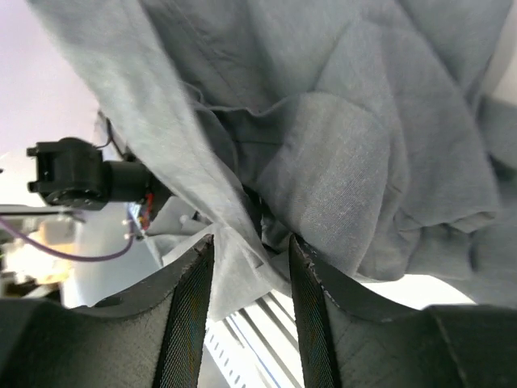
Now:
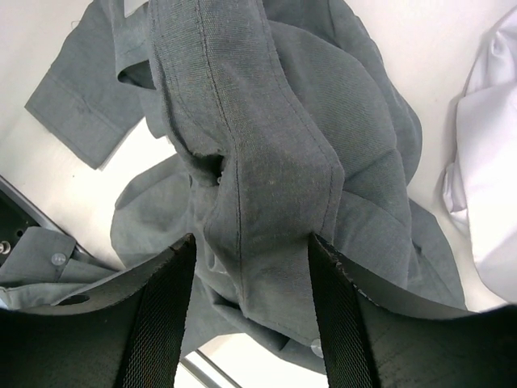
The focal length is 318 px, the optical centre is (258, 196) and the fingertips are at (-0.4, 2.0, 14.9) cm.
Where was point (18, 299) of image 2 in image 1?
[155, 246]
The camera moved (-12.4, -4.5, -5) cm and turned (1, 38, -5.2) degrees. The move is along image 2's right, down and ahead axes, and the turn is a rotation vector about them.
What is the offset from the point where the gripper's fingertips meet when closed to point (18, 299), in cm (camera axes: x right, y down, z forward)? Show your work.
Same point in image 1: (155, 246)
Lens distortion: small
Without the rotation = (155, 246) rotated by (-1, -38, 5.2) degrees = (-224, 259)
Disparity in x = -224 - 18 = -242 px
Pixels from centre = -224 - 258 = -482 px
Depth = (focal length * move right - pixels from centre * move ahead) / disparity = (318 * (-12.4) - (-482) * (-5)) / (-242) = (-3943.2 - 2410) / (-242) = -6353.2 / (-242) = 26.3 cm
Right of the camera ~ -20.2 cm
Down from the camera ~ 8.6 cm
Offset = (right, down, depth) - fingertips = (-20.2, 8.6, 26.3) - (-0.4, 2.0, 14.9) = (-19.8, 6.6, 11.4) cm
Between the fingers? no
